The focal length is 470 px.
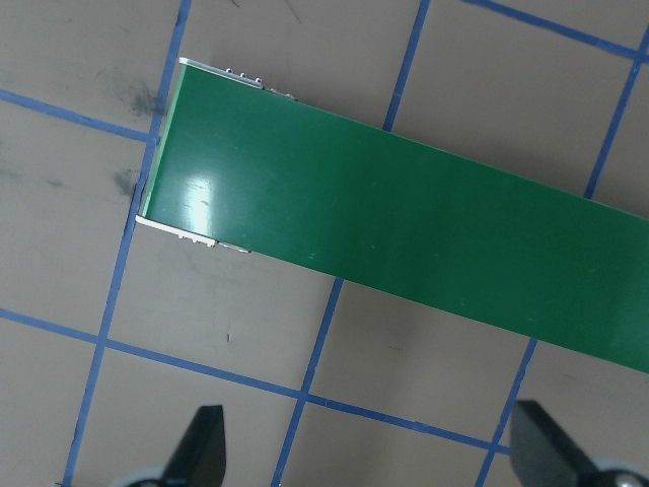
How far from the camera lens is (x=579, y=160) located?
526 mm

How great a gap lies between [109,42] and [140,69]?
0.042 meters

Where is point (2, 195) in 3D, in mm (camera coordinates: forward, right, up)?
(512, -360, 50)

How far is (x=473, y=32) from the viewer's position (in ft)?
1.658

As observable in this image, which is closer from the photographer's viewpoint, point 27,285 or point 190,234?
point 190,234

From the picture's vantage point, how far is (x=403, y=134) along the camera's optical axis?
1.696ft

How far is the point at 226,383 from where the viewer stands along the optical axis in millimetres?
547

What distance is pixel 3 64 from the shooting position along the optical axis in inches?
19.48

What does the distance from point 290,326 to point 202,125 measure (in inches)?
9.52

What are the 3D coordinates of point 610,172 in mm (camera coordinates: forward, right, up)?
(529, 317, 77)

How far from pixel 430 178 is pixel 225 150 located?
19.7cm

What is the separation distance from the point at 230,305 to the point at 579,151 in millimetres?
430

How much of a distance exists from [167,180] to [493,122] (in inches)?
13.77

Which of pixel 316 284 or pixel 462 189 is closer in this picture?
pixel 462 189

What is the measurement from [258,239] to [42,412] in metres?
0.346

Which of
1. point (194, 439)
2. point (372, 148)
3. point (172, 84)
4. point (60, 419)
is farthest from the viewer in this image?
point (60, 419)

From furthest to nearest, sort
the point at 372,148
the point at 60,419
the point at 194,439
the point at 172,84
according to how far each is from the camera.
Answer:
1. the point at 60,419
2. the point at 172,84
3. the point at 372,148
4. the point at 194,439

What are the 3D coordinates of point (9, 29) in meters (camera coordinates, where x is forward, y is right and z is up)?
(0.491, -0.339, 0.223)

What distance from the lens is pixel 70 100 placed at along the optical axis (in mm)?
502

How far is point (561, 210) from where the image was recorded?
46.2 cm

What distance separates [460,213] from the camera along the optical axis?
45.8 cm

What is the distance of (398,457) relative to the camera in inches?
22.24
